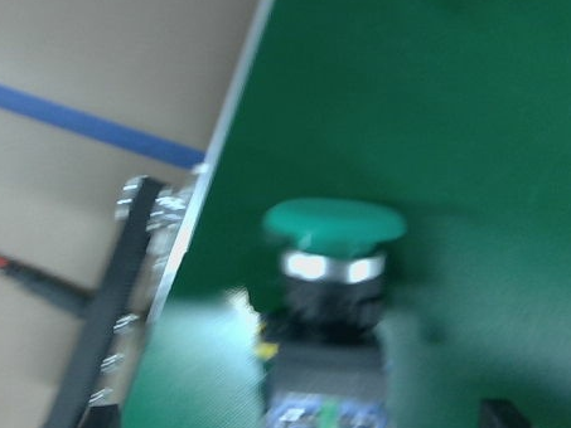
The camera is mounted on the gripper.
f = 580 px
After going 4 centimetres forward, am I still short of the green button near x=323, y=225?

no

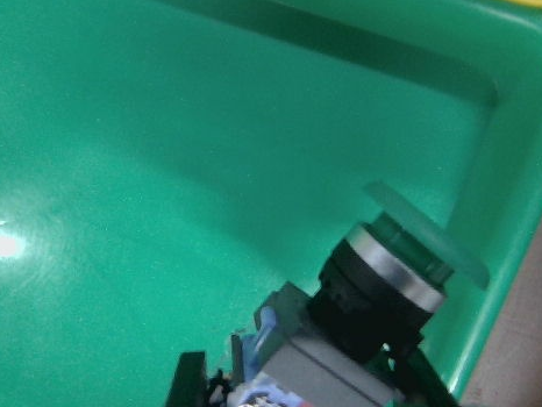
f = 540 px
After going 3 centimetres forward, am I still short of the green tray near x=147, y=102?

yes

